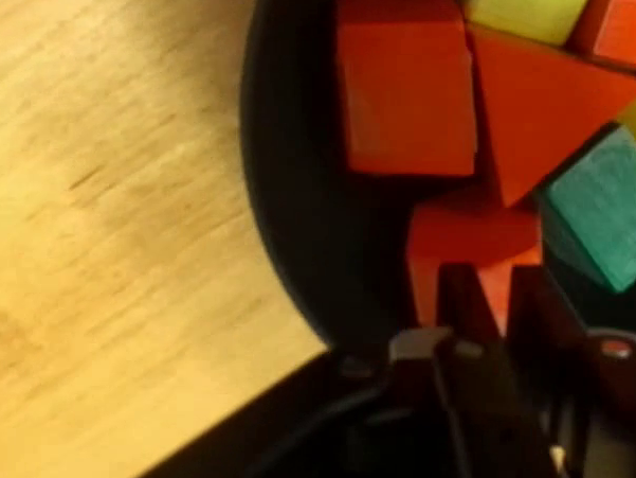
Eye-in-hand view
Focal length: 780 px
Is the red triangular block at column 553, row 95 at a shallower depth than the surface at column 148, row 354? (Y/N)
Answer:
Y
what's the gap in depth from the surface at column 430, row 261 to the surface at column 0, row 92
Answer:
4 centimetres
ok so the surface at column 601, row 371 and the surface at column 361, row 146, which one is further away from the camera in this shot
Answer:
the surface at column 361, row 146
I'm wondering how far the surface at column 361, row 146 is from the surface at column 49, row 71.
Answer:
10 centimetres
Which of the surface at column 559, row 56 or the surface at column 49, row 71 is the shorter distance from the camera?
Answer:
the surface at column 559, row 56
